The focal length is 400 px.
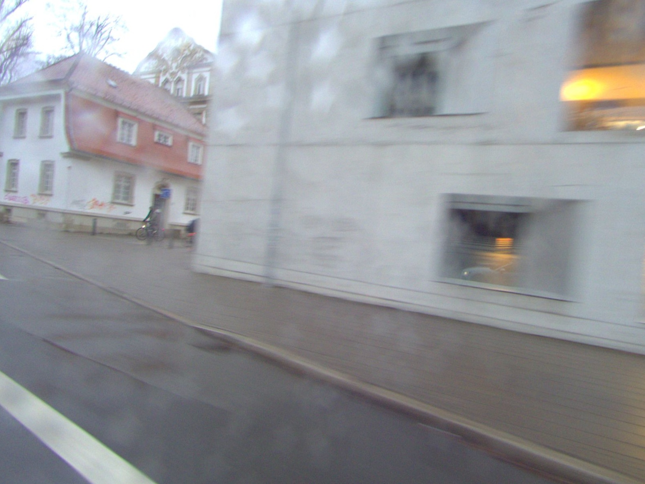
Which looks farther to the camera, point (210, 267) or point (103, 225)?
point (103, 225)

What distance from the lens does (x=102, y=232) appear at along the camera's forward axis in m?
24.8

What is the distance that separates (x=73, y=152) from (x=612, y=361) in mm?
25521

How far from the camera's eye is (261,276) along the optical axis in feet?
37.2

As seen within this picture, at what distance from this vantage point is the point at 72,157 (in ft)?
75.7

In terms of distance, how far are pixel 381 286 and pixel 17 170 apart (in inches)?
1074

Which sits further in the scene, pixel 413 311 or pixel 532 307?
pixel 413 311

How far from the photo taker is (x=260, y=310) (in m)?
8.06

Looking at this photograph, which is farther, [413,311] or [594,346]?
[413,311]

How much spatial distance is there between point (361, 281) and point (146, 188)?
22.0m

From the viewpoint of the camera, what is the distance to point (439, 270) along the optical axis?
8956 millimetres

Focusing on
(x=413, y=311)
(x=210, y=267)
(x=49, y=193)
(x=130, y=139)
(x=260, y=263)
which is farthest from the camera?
(x=130, y=139)

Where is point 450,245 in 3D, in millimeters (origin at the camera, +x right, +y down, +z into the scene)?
(3045, 78, 9288)

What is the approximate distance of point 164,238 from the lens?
2467 centimetres

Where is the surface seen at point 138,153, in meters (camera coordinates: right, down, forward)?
(-11.87, -5.49, 26.52)

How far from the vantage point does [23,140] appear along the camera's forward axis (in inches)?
1004

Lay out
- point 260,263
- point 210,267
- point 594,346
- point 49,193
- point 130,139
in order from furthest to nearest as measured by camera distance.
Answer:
point 130,139 > point 49,193 > point 210,267 > point 260,263 > point 594,346

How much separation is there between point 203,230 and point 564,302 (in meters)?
9.90

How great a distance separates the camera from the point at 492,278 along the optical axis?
8.78 meters

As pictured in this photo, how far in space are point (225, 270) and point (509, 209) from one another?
7913 mm

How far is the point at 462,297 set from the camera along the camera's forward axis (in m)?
8.55

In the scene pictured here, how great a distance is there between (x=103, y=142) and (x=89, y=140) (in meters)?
0.81

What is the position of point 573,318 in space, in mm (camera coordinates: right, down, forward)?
(4888, 1443, 7482)
